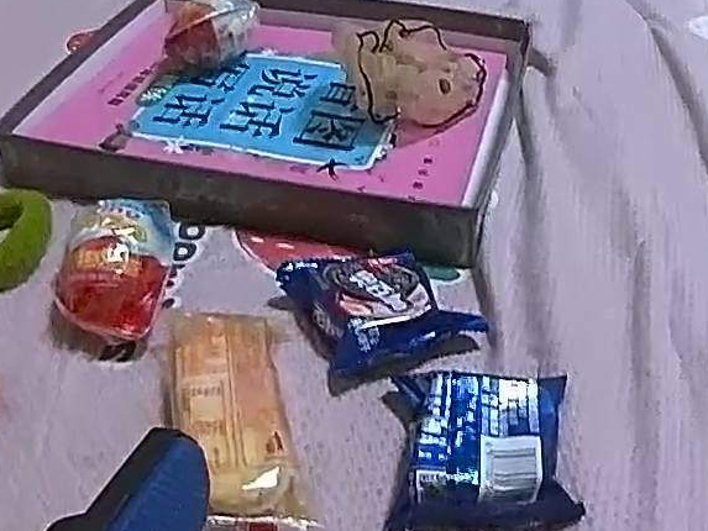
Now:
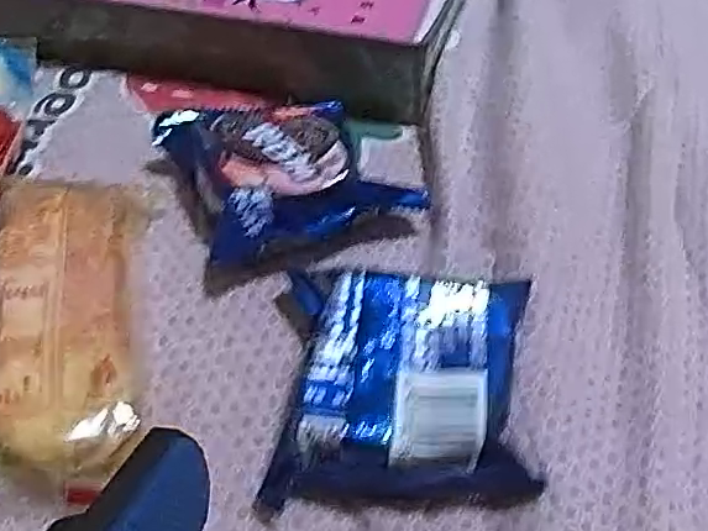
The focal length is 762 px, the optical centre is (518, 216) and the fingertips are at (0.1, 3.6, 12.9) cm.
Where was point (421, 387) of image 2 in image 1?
[497, 447]
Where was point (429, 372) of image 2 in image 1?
[501, 437]
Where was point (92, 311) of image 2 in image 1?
[259, 404]
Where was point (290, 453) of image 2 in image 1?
[408, 497]
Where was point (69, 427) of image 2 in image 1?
[251, 481]
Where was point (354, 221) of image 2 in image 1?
[434, 341]
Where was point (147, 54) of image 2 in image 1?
[248, 212]
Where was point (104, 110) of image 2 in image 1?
[223, 258]
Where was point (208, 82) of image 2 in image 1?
[302, 235]
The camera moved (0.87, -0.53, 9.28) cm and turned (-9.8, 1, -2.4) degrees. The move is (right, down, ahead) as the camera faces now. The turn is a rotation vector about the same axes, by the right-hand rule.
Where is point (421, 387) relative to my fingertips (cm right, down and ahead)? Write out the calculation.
Same point in image 1: (497, 447)
Lens distortion: too large to triangulate
Estimated depth ≈ 18.1 cm
Right of the camera ≈ -2.4 cm
Down from the camera ≈ 4.2 cm
Offset = (right, down, depth) - fingertips = (-2.4, 4.2, 18.1) - (0.1, 3.6, 12.9) = (-2.5, 0.6, 5.2) cm
Would closing now pinch that exact spot? no
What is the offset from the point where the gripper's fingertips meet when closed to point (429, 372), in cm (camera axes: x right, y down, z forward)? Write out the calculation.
Same point in image 1: (501, 437)
Lens distortion: too large to triangulate
Estimated depth ≈ 18.4 cm
Right of the camera = (x - centre x) · depth / focal length = (429 - 518) · 18.4 / 762 = -2.1 cm
Down from the camera = (y - centre y) · depth / focal length = (372 - 216) · 18.4 / 762 = 3.8 cm
Offset = (right, down, depth) - fingertips = (-2.1, 3.8, 18.4) - (0.1, 3.6, 12.9) = (-2.2, 0.2, 5.5) cm
Would closing now pinch that exact spot? no
